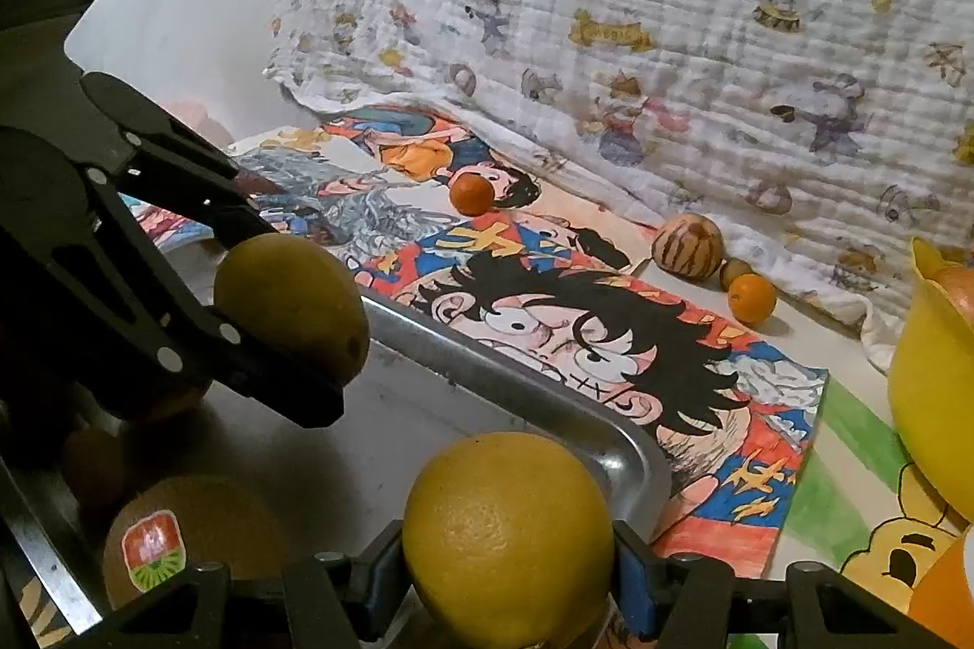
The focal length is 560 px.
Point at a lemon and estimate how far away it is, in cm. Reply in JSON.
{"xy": [509, 538], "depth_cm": 11.1}
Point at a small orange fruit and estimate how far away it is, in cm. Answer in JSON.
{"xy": [752, 294], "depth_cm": 34.2}
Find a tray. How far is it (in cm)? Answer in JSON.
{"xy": [426, 388], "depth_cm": 24.8}
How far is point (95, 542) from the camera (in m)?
0.150
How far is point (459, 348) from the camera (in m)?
0.257
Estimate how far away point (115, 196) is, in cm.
11.6
